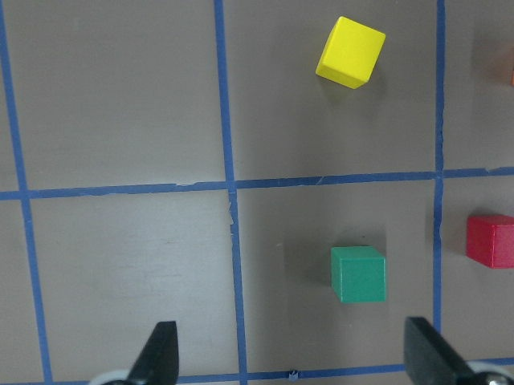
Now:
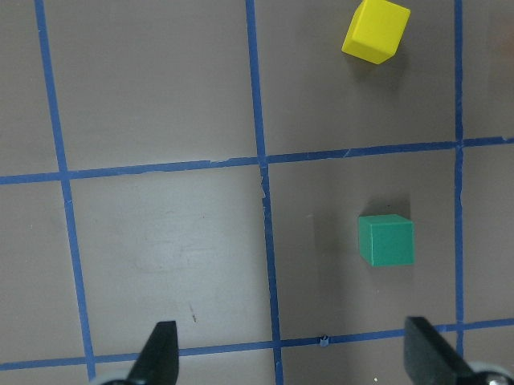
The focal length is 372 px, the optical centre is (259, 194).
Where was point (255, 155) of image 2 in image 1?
[223, 179]
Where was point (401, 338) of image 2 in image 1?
[374, 375]
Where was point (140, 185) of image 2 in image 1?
[103, 208]
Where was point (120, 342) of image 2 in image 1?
[79, 368]
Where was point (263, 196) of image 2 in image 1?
[231, 222]
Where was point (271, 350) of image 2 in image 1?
[237, 382]
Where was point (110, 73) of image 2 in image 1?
[74, 91]
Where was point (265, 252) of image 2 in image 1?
[232, 281]
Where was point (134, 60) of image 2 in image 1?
[99, 78]
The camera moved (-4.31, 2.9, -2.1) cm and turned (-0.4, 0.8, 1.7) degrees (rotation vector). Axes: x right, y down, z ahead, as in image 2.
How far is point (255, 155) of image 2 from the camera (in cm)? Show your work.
In image 1: (223, 179)
Lens distortion: small
Corrected for the turn = (223, 179) rotated by (0.4, -0.8, -1.7) degrees = (217, 178)
Disparity in x = 217 − 255 = -38 px
Pixels from centre = 217 − 259 = -42 px
Depth = (focal length × move right − pixels from centre × move ahead) / disparity = (372 × (-4.31) − (-42) × (-2.1)) / (-38) = (-1603.32 − 88.2) / (-38) = -1691.52 / (-38) = 44.5 cm
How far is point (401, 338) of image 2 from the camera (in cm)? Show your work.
In image 1: (374, 375)
Lens distortion: small
Corrected for the turn = (374, 375) rotated by (0.4, -0.8, -1.7) degrees = (373, 368)
Disparity in y = 368 − 338 = 30 px
Pixels from centre = 368 − 194 = 174 px
Depth = (focal length × move down − pixels from centre × move ahead) / disparity = (372 × 2.9 − 174 × (-2.1)) / 30 = (1078.8 − (-365.4)) / 30 = 1444.2 / 30 = 48.1 cm
